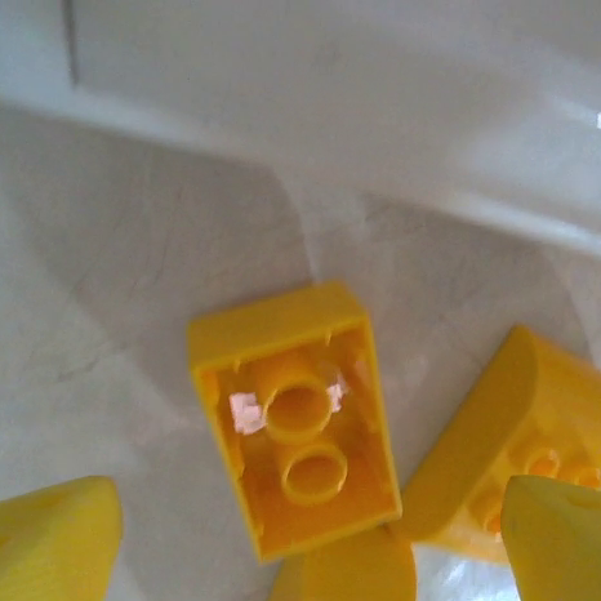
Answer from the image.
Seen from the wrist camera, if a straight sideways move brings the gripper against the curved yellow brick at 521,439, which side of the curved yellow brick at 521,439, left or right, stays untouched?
Right
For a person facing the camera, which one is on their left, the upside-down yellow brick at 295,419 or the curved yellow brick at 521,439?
The curved yellow brick
